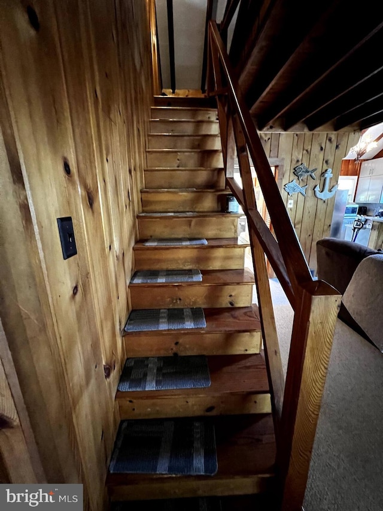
* **closest to lens, the wooden newel post at pixel [304, 385] or point [22, 317]:** Point [22, 317].
* **distance camera to the black light switch plate at pixel [67, 236]:** 75.4 centimetres.
* **point [0, 304] depth from viewpoint:** 56.6 centimetres.
* **point [16, 278] distance to camera:** 60.2 centimetres.
